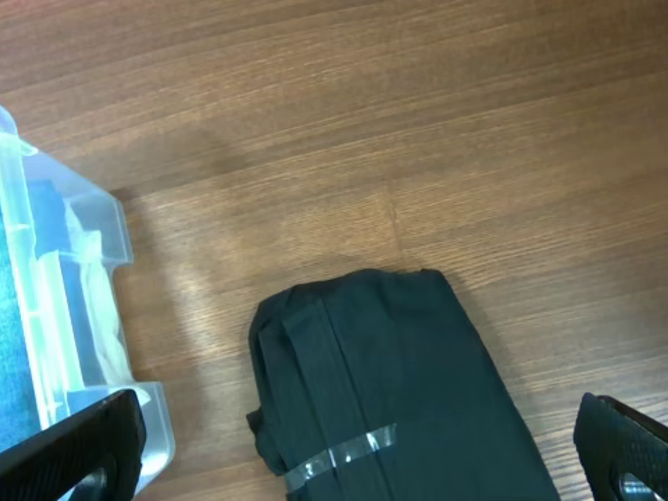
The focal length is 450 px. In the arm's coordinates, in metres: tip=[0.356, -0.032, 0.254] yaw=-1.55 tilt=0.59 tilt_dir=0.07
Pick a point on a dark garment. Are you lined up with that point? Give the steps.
Dark garment: at (369, 354)
Where the gripper would land: (382, 350)
Gap right in the picture ≈ -0.009 m
Gap up in the picture ≈ -0.003 m
Picture right, in the arm's axes = (cos(yaw), sin(yaw)) = (cos(-1.55), sin(-1.55)) = (0.021, -1.000)
Picture up, in the arm's axes = (-sin(yaw), cos(yaw)) = (1.000, 0.021)
Move = gap right × picture right + gap up × picture up = -0.009 × (0.021, -1.000) + (-0.003) × (1.000, 0.021) = (-0.003, 0.009) m
Target = tip + move = (0.356, -0.032) + (-0.003, 0.009) = (0.353, -0.023) m
Distance to move = √((-0.003)² + 0.009²) = 0.009 m
Lined up (within 0.02 m)? 0.009 < 0.02, so yes
